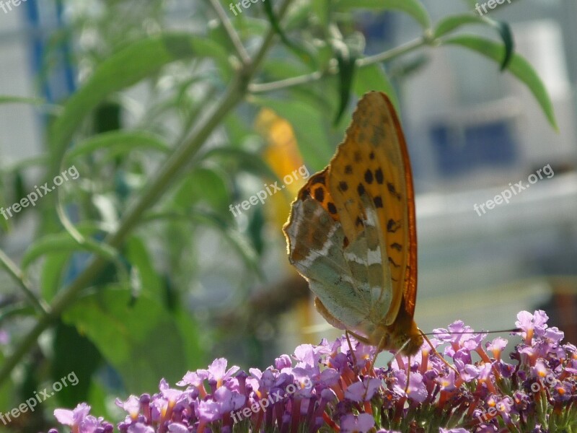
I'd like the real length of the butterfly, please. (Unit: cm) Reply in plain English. It's about 3.9 centimetres long.
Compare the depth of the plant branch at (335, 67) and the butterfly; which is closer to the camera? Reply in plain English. Should be the butterfly.
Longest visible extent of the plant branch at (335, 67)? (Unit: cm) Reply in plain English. My estimate is 3.5 centimetres.
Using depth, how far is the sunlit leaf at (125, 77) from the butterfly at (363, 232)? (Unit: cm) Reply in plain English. Somewhere around 5.8 centimetres.
